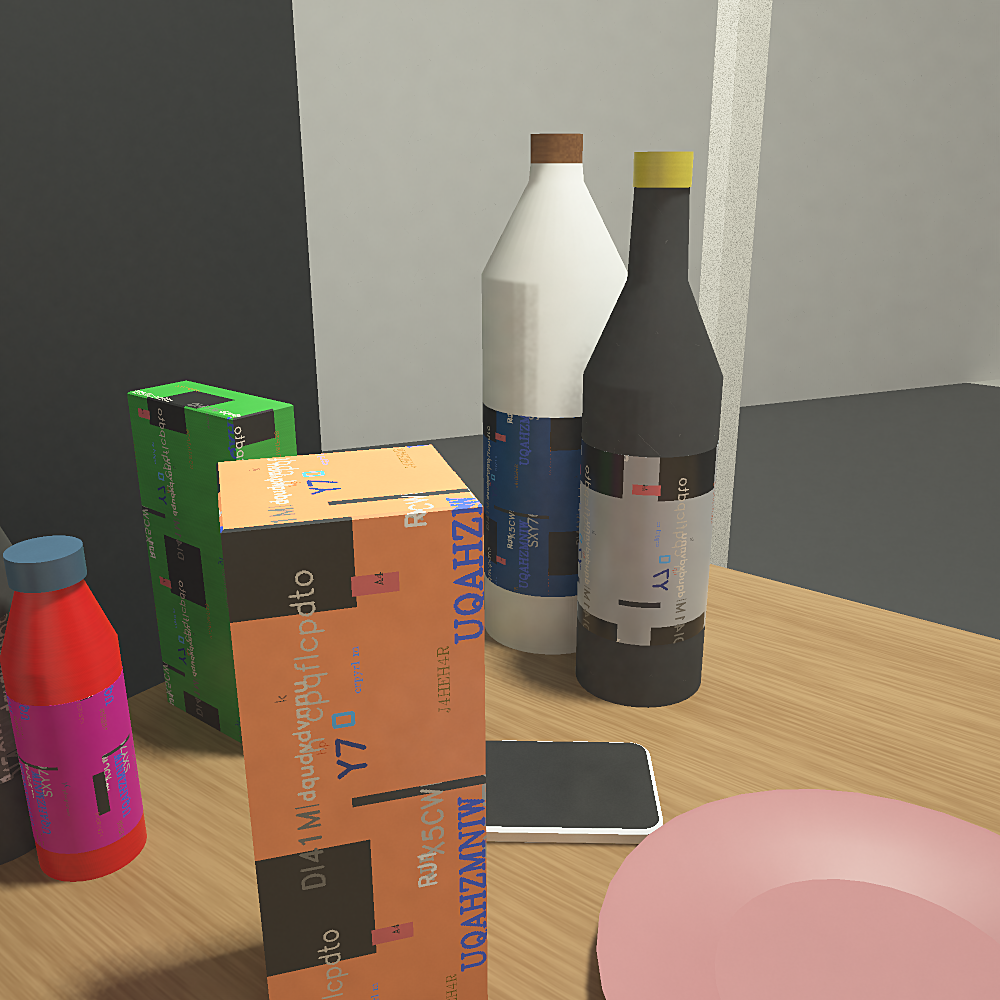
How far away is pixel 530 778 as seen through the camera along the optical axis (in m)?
0.484

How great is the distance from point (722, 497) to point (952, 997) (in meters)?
1.621

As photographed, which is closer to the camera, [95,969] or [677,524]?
[95,969]

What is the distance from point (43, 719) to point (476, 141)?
318.0 cm

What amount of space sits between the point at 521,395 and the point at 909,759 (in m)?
0.288

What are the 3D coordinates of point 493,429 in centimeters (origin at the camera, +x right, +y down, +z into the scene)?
(-0.4, -4.3, 59.4)

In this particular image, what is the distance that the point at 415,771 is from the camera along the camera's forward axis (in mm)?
309

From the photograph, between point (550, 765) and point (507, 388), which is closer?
point (550, 765)

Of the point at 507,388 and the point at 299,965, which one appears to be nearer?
the point at 299,965

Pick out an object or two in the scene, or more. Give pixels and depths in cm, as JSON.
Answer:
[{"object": "bottle", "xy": [540, 395], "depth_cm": 56.7}]

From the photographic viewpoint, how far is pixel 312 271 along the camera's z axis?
10.619ft

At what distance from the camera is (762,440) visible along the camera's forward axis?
139.93 inches

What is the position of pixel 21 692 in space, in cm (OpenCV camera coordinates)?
(-19.5, 7.8, 39.8)

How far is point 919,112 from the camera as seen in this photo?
3907mm

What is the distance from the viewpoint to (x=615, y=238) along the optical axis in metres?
3.596

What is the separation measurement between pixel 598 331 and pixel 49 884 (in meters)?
0.390

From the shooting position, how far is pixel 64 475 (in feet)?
2.654

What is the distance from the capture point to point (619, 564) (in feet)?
1.762
